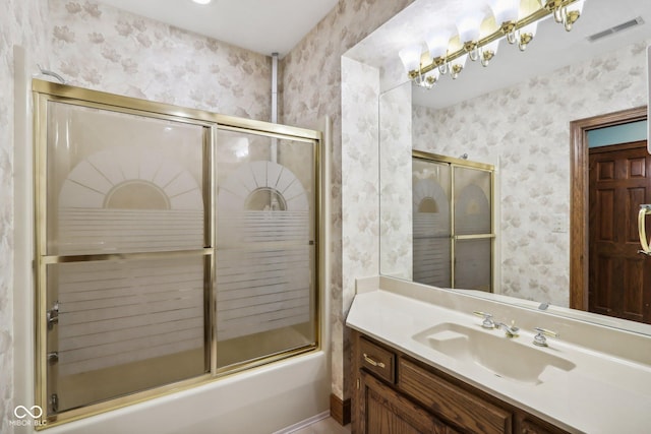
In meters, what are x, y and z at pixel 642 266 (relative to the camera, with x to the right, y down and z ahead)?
(1.13, 0.18, 1.06)

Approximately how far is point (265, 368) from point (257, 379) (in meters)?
0.07

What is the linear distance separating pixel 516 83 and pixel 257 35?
1827 mm

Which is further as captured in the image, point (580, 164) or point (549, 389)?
point (580, 164)

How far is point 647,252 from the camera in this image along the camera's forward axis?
3.40 feet

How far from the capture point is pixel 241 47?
2.45 m

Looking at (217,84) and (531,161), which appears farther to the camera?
(217,84)

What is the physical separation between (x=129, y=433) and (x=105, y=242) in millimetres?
887

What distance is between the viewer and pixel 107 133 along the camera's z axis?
1.39 meters

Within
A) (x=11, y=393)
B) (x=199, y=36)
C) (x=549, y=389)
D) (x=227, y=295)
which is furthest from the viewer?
(x=199, y=36)

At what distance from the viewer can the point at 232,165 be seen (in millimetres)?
1699

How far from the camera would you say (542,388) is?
90 cm

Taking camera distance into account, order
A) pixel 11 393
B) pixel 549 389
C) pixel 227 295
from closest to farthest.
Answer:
pixel 549 389
pixel 11 393
pixel 227 295

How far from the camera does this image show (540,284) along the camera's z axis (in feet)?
4.35

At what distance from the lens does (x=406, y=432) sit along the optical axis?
1.23 m

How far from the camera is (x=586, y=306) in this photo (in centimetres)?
119

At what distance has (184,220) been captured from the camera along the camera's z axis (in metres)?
1.56

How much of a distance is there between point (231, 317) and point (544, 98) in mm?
1889

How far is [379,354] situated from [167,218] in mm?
1246

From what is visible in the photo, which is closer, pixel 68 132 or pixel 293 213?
pixel 68 132

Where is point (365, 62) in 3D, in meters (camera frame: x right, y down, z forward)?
(0.26, -1.01, 1.94)

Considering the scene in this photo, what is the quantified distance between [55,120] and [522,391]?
203 centimetres

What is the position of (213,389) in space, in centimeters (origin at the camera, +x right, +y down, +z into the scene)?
(-59, 91, 156)
